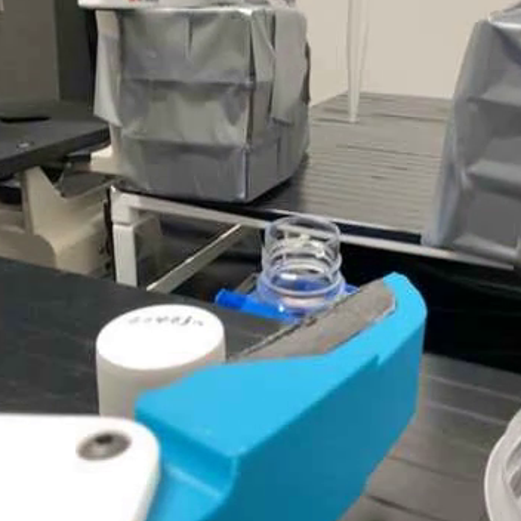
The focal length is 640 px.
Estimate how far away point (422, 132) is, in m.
0.626
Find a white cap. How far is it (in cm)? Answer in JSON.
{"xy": [156, 344], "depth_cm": 19.3}
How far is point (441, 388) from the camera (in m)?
0.212
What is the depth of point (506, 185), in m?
0.303
